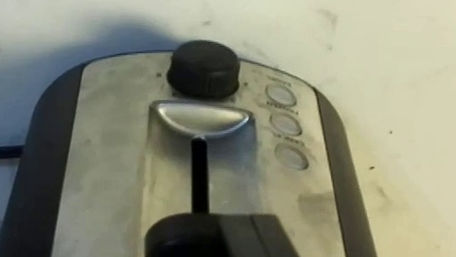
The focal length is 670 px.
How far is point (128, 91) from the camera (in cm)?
26.6
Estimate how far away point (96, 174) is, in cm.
23.1
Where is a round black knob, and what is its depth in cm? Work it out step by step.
Location: (205, 61)
Edges: (170, 65), (238, 74)
Size in pixels = √((238 - 170)² + (74 - 65)²) = 69 px
Physical size ≈ 2.7 cm
Distance from the camera = focal length · physical size / size in pixels = 670 · 2.7 / 69 = 26.2 cm
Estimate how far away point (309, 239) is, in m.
0.217
